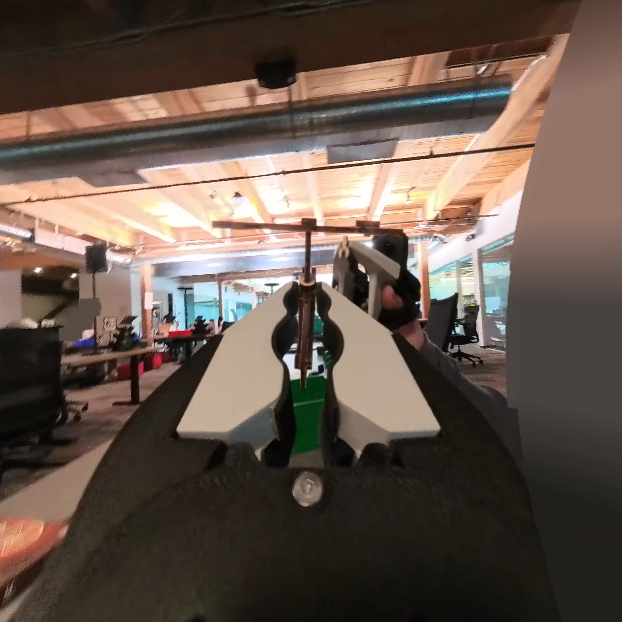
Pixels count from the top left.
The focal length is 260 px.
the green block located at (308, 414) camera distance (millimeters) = 529
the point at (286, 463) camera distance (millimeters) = 482
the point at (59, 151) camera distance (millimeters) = 2464
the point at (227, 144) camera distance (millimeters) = 2414
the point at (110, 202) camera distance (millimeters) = 4716
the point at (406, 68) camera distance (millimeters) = 2655
